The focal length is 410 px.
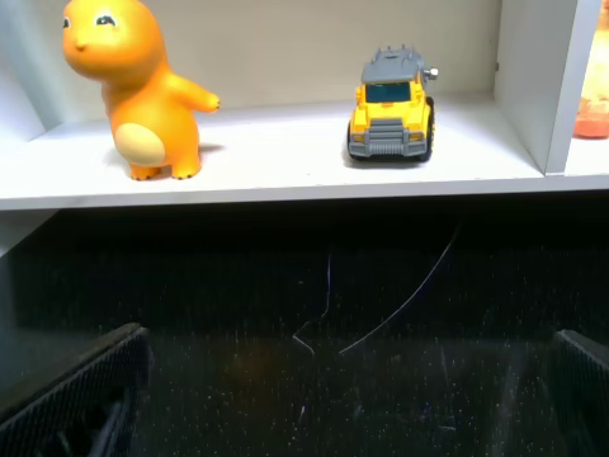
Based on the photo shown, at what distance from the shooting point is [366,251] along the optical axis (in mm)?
388

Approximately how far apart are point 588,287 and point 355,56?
0.307 meters

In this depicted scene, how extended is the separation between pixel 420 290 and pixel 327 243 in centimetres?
11.0

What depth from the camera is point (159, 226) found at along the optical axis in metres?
0.482

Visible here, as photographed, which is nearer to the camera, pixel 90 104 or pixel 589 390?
pixel 589 390

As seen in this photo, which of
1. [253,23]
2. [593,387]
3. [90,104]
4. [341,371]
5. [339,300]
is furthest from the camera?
[90,104]

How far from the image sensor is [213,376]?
292 millimetres

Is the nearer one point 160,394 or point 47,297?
point 160,394

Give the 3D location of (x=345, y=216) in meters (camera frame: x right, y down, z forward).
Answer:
(0.045, -0.013, 0.444)

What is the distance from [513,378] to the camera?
0.253 metres

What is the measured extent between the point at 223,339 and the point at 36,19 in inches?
16.77

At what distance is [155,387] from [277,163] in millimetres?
192

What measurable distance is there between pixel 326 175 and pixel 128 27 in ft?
0.554

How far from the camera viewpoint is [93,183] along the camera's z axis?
366 mm

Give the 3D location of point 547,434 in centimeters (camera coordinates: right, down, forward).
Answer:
(13.6, 11.5, 22.2)

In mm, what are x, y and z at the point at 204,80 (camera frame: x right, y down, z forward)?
(-113, -169, 475)

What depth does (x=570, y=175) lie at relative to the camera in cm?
26.4

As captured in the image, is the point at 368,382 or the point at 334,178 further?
the point at 334,178

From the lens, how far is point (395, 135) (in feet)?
0.935

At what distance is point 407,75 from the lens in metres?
0.274

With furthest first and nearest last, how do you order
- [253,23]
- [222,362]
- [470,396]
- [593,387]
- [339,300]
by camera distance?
1. [253,23]
2. [339,300]
3. [222,362]
4. [470,396]
5. [593,387]

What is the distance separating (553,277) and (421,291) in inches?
4.22

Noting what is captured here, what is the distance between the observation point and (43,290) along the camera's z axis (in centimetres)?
41.0
